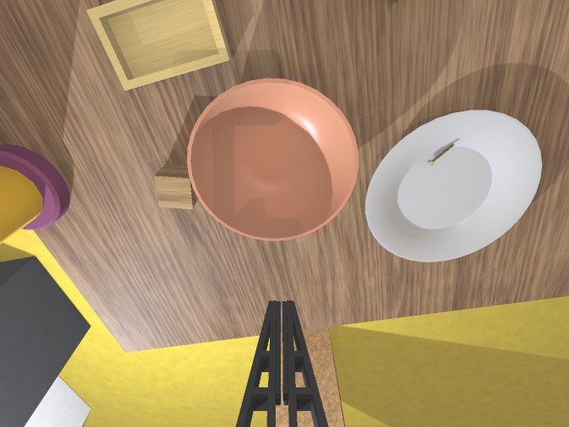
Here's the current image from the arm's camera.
<question>Depth reading at the plate at (453, 186), in cm?</question>
<answer>31.0</answer>
<question>In this picture, how far from the camera is the bowl at (272, 159), in cm?</question>
<answer>29.4</answer>
<question>Distance from camera to the tray at (160, 35): does it exceed 50 centimetres?</question>
<answer>no</answer>
<question>Depth to the surface at (123, 229), please. Report lengths in cm.</question>
<answer>33.8</answer>
